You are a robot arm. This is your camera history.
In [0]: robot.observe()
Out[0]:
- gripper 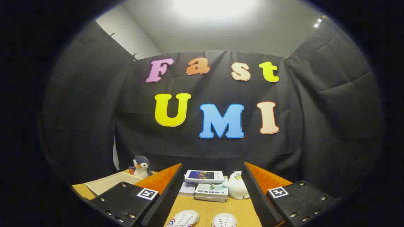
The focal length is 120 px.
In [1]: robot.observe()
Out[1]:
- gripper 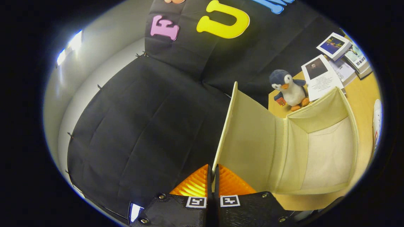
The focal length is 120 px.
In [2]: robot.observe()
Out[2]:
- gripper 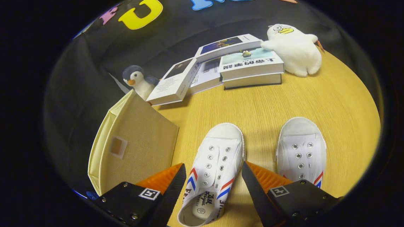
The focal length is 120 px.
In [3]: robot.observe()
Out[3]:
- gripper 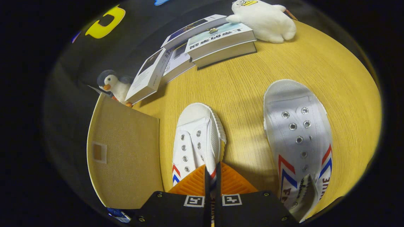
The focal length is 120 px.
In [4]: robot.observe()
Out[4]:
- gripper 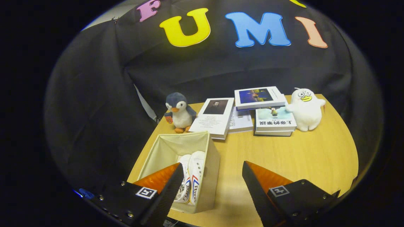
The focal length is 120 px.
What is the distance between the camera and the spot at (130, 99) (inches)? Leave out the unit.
36.4
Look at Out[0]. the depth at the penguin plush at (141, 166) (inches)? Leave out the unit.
21.4
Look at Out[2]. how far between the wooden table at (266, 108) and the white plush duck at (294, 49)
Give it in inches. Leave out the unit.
7.7
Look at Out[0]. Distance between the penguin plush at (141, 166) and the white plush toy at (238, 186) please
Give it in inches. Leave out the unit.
21.5
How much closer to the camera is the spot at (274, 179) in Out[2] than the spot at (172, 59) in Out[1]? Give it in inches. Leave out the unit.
35.7
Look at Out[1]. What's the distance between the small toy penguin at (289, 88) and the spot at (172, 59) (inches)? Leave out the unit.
39.8
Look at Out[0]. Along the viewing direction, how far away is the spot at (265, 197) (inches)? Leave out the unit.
2.2
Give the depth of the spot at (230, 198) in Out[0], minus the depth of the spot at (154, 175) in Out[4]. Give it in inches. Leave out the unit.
12.8
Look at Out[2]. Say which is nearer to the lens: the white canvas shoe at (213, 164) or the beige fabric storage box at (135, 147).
white canvas shoe
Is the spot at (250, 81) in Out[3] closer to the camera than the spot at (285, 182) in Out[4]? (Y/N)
N
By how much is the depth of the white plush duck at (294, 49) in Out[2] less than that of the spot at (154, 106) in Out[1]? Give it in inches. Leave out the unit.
26.5
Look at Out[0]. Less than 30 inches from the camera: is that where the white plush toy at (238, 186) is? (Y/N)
Y
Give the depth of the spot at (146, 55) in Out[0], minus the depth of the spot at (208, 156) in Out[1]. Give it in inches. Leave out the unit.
34.3
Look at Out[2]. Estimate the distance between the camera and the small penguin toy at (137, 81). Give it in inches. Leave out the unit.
16.3
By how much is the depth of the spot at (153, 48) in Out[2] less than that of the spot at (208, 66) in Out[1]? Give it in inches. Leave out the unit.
12.0
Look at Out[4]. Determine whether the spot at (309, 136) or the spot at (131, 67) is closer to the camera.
spot at (309, 136)
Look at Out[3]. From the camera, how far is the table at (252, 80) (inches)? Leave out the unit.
7.6
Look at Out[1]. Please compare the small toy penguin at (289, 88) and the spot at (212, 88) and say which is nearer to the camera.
small toy penguin at (289, 88)
